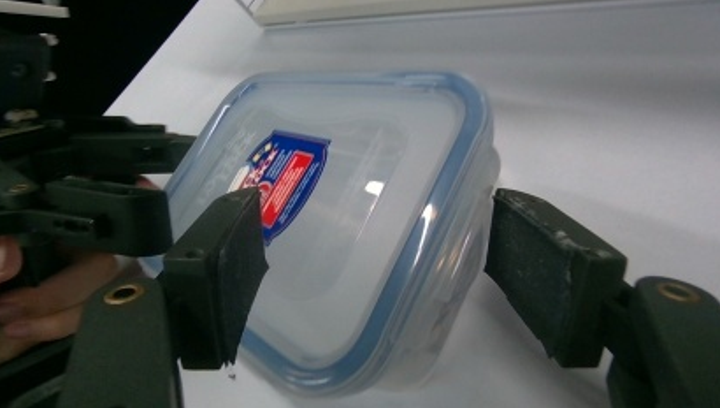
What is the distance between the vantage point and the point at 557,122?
139 mm

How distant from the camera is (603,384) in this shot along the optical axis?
0.316ft

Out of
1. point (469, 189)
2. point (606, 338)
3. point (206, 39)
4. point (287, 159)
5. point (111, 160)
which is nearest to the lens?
point (606, 338)

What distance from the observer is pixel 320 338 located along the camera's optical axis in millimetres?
86

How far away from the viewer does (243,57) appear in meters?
0.314

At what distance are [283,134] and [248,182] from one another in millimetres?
20

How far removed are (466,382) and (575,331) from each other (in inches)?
2.08

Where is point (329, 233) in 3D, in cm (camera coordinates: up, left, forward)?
(-0.7, 0.8, 9.8)

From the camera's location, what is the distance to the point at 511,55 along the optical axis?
0.164 metres

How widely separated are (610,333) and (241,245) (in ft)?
0.227

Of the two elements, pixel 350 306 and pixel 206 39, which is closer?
pixel 350 306

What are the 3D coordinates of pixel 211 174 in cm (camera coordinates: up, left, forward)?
(1.1, 5.5, 14.1)

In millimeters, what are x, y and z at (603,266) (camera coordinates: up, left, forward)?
(-11, -42, 66)

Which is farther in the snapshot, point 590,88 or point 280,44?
point 280,44

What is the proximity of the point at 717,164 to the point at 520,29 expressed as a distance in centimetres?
9.5

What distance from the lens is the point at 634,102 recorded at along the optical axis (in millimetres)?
127

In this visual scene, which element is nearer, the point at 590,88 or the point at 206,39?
the point at 590,88

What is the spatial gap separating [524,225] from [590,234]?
0.043 ft

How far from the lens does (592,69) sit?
0.141m

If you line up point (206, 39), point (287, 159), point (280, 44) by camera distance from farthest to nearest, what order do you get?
point (206, 39)
point (280, 44)
point (287, 159)

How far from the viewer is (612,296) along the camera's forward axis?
0.221 ft

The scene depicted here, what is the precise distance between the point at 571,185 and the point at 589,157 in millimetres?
12

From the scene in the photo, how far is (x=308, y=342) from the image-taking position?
0.087 m
